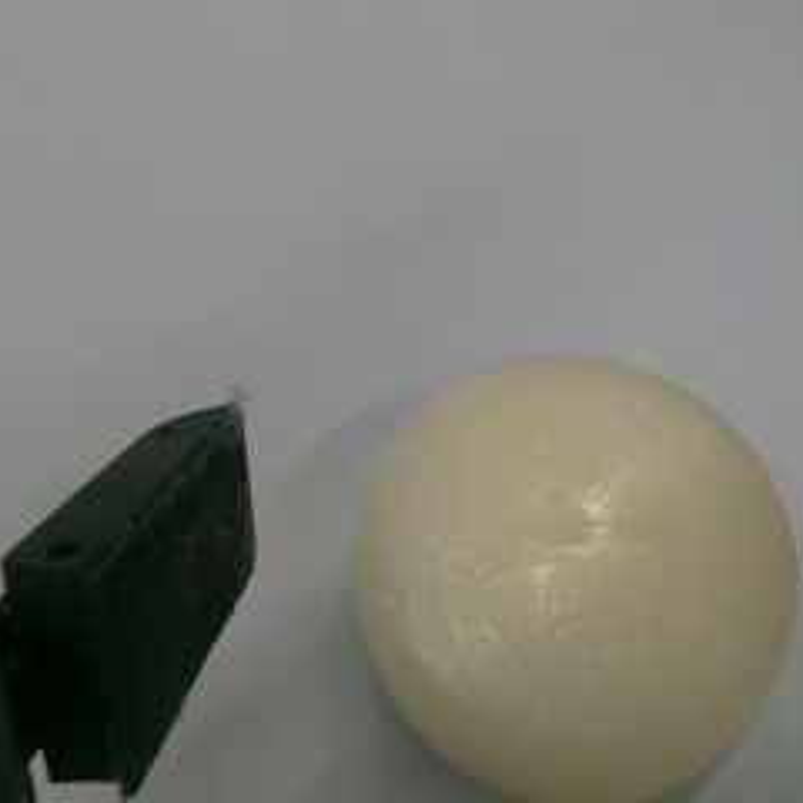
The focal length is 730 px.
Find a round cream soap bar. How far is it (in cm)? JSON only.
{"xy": [577, 560], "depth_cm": 10.1}
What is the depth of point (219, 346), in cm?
16.0
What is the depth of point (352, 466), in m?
0.15
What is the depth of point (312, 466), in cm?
14.5
